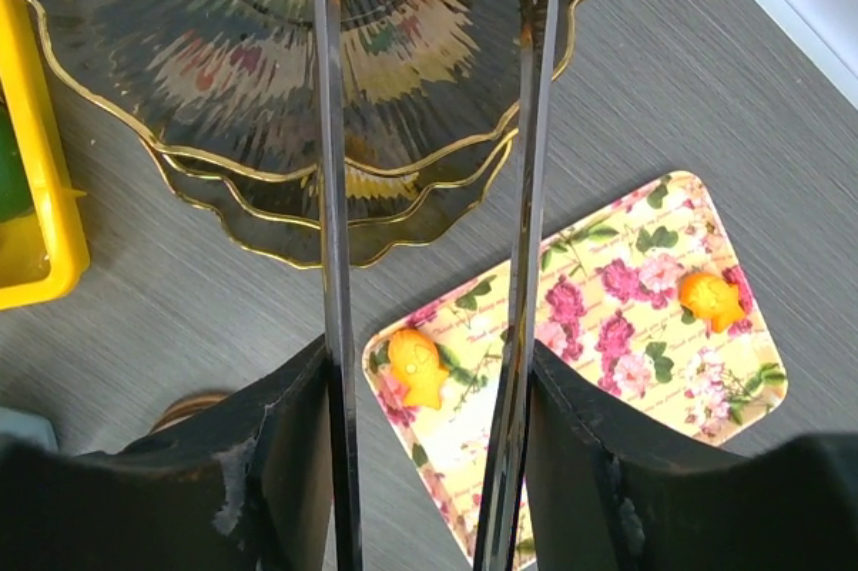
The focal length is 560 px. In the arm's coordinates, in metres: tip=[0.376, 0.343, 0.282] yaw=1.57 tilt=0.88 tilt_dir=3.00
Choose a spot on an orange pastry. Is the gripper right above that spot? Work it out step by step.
Orange pastry: at (713, 298)
Where the gripper would land: (377, 300)
Error right in the image ≈ 0.254 m
Error up in the image ≈ 0.002 m
Image right, in the arm's axes = (cos(yaw), sin(yaw)) = (cos(1.57), sin(1.57)) = (0.001, 1.000)
Image up, in the arm's axes = (-sin(yaw), cos(yaw)) = (-1.000, 0.001)
Move = error right × image right + error up × image up = 0.254 × (0.001, 1.000) + 0.002 × (-1.000, 0.001) = (-0.002, 0.254) m
Target = tip + move = (0.376, 0.343) + (-0.002, 0.254) = (0.374, 0.597) m
Distance to move = √((-0.002)² + 0.254²) = 0.254 m
Lined up (within 0.02 m)? 0.254 ≥ 0.02, so no
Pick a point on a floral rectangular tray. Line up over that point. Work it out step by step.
Floral rectangular tray: at (612, 316)
Where the gripper would land: (377, 300)
Error right in the image ≈ 0.180 m
Error up in the image ≈ -0.013 m
Image right, in the arm's axes = (cos(yaw), sin(yaw)) = (cos(1.57), sin(1.57)) = (0.001, 1.000)
Image up, in the arm's axes = (-sin(yaw), cos(yaw)) = (-1.000, 0.001)
Move = error right × image right + error up × image up = 0.180 × (0.001, 1.000) + (-0.013) × (-1.000, 0.001) = (0.013, 0.180) m
Target = tip + move = (0.376, 0.343) + (0.013, 0.180) = (0.389, 0.523) m
Distance to move = √(0.013² + 0.180²) = 0.180 m
Lined up before moving (within 0.02 m)? 0.180 ≥ 0.02, so no
